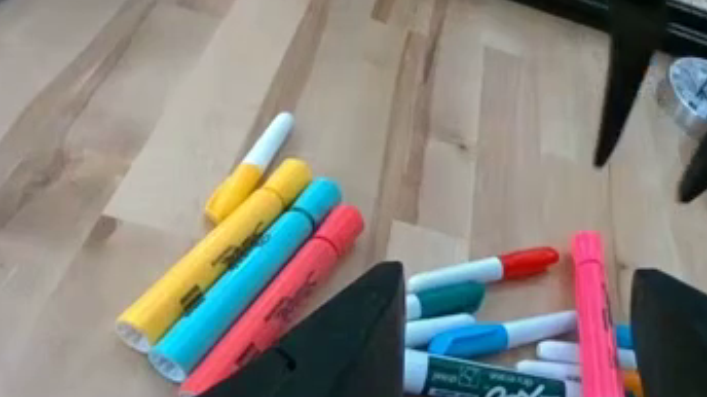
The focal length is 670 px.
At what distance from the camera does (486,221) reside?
0.37 metres

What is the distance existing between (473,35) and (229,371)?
328 millimetres

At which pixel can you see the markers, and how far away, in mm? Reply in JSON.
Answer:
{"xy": [481, 379], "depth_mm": 281}

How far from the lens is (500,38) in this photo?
1.652 ft

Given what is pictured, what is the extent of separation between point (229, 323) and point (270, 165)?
0.10 metres

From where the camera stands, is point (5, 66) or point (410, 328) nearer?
point (410, 328)

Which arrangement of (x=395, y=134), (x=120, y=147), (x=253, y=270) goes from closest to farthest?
(x=253, y=270) → (x=120, y=147) → (x=395, y=134)

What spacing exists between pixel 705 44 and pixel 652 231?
252 mm

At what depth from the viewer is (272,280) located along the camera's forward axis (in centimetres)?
30.4

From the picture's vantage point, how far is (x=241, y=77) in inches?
16.02

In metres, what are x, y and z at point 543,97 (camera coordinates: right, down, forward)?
(0.137, -0.072, 0.463)

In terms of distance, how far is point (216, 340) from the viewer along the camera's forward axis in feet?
0.91

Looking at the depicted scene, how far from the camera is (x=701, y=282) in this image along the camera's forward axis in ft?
1.22

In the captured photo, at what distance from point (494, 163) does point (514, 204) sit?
33 millimetres

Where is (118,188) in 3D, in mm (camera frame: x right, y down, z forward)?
(-108, -5, 335)

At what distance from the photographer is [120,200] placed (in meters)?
0.33

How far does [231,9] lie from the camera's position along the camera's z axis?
45.1 cm

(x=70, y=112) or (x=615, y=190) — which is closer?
(x=70, y=112)
